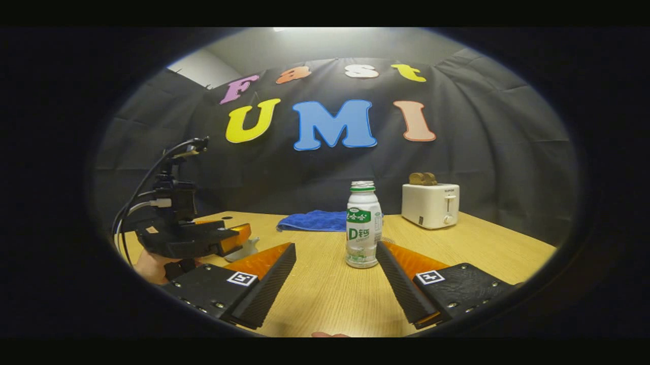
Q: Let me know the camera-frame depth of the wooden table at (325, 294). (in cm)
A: 17.7
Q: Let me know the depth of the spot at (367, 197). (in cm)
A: 23.2
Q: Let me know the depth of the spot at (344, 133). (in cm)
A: 59.5
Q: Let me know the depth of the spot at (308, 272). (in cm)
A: 24.0
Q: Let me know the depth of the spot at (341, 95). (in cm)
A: 56.3
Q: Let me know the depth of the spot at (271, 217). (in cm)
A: 64.2
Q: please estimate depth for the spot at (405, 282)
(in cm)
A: 7.0
